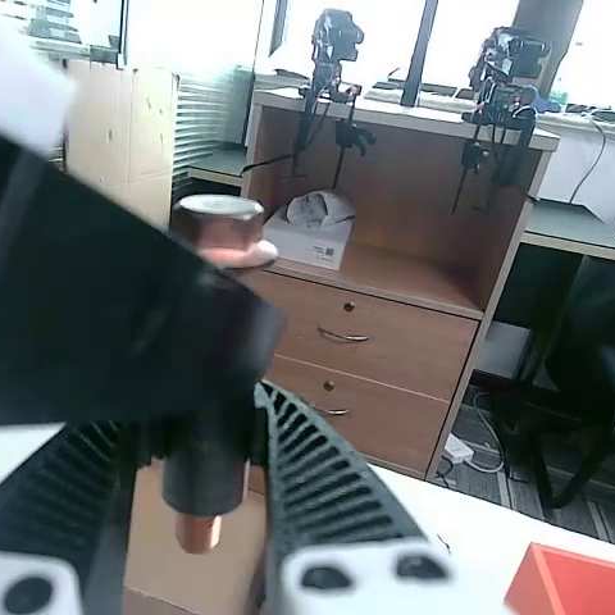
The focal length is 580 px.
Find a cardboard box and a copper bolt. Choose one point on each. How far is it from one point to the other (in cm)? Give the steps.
Cardboard box: pixel (313, 246), depth ≈ 116.4 cm
Copper bolt: pixel (196, 532), depth ≈ 13.4 cm
Difference across the image ≈ 25.6 cm
Depth difference = 116.4 − 13.4 = 103.0 cm
Total distance = √(difference across the image² + depth difference²) = √(25.6² + 103.0²) = 106.1 cm
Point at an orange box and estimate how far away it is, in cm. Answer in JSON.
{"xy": [555, 570], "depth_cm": 33.2}
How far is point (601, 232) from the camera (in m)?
1.352
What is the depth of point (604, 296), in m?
1.474
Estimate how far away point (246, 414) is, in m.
0.128
